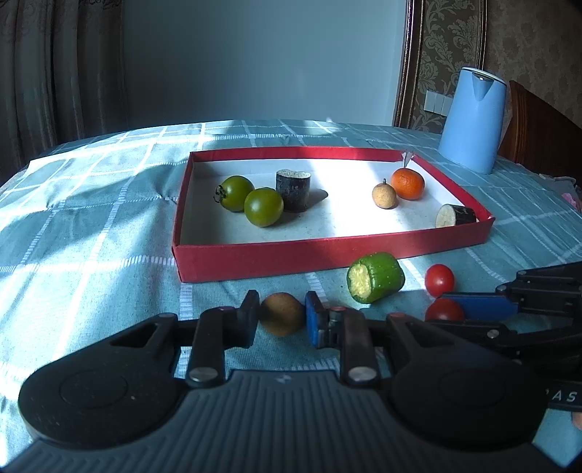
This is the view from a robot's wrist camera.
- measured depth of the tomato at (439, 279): 18 centimetres
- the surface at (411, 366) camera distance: 6 centimetres
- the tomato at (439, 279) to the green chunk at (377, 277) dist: 6 centimetres
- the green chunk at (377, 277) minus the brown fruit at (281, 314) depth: 3 centimetres
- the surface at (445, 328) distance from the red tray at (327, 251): 10 centimetres
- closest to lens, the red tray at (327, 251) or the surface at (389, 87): the red tray at (327, 251)
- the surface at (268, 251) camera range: 18 centimetres
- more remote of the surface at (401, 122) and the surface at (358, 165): the surface at (401, 122)
